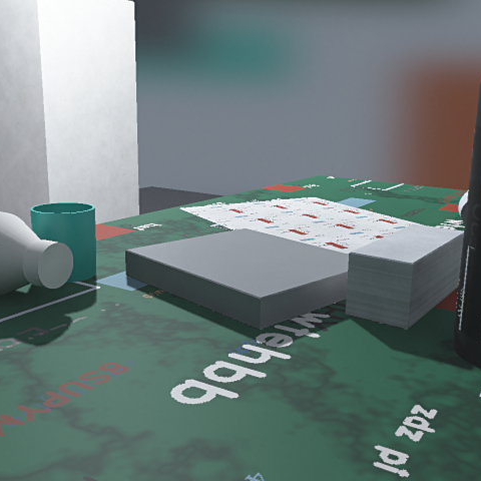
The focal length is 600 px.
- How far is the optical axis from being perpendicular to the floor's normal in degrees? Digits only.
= 14
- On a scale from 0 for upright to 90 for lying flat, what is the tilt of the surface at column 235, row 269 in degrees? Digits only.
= 90
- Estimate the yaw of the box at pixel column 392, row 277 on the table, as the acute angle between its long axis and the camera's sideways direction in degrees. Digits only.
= 54
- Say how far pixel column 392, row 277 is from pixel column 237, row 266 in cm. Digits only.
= 11.3
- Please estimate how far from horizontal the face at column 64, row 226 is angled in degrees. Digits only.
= 90
